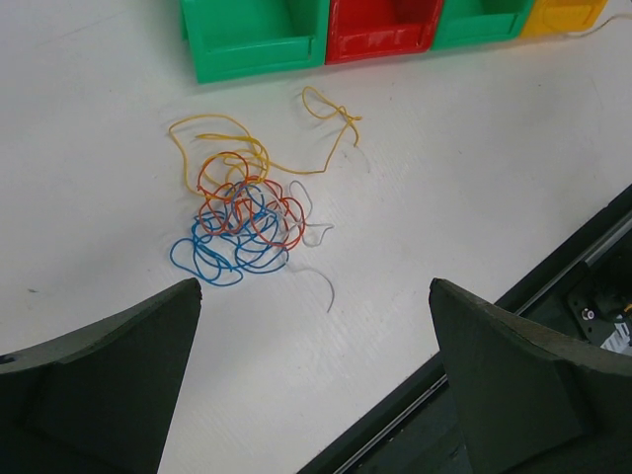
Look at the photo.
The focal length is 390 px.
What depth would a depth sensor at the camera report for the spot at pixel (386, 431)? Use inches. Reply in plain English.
It's 15.7 inches away.
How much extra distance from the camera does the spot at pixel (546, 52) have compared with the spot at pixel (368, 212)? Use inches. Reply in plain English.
Just about 3.3 inches.
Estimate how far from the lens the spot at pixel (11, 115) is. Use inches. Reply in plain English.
It's about 12.3 inches away.
